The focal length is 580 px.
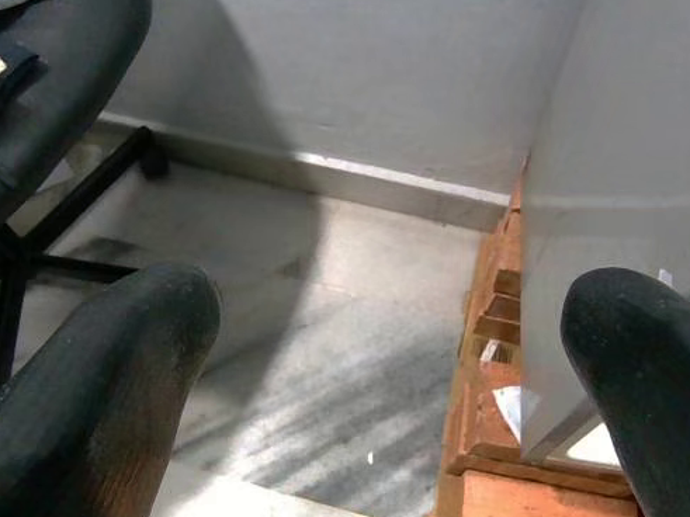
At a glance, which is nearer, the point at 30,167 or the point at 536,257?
the point at 30,167

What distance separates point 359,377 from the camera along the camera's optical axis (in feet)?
2.71

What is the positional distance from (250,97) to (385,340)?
409 mm

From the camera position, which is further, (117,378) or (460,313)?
(460,313)

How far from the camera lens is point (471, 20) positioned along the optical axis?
663mm

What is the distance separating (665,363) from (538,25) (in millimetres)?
659

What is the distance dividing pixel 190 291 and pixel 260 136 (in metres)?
0.84

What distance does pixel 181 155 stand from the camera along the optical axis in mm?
984

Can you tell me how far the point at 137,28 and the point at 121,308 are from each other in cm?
56.4

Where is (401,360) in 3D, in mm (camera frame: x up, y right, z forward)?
(-149, 81, 838)

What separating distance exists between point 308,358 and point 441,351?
195 mm

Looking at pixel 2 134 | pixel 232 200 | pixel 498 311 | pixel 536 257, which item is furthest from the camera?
pixel 232 200

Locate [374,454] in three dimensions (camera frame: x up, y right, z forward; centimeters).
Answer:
(-26.4, 3.9, 77.3)

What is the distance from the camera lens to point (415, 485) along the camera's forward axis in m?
0.75

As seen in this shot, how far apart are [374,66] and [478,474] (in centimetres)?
52.8

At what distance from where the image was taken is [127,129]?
3.147 ft

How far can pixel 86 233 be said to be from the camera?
94.1 cm

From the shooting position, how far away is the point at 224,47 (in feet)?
2.58

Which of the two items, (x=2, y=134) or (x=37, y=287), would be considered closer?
(x=2, y=134)

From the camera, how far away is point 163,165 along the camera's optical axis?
0.99 metres

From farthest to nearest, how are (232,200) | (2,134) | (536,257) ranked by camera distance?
(232,200)
(536,257)
(2,134)

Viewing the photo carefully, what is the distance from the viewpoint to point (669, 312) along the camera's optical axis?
0.255 ft

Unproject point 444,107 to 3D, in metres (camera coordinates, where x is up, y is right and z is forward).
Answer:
(0.204, 0.134, 0.775)
